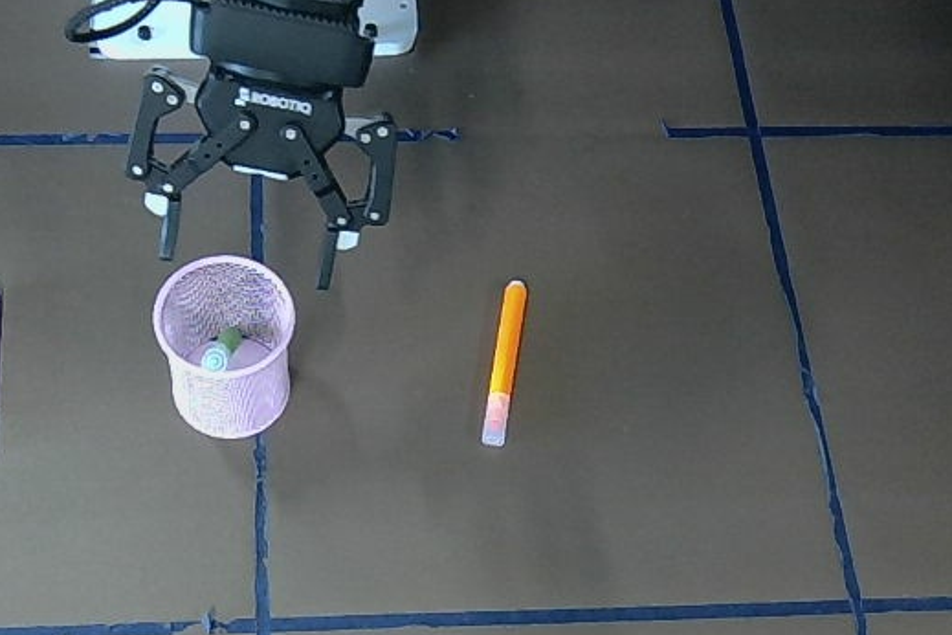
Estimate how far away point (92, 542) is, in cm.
85.2
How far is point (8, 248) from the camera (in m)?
0.94
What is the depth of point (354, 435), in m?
0.89
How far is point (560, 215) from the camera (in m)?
0.98
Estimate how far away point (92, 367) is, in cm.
91.0
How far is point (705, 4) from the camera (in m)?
1.07
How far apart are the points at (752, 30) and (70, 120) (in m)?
0.57
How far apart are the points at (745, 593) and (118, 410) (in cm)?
44.9
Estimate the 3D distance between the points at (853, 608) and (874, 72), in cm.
48.0
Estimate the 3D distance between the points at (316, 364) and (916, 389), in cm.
44.0
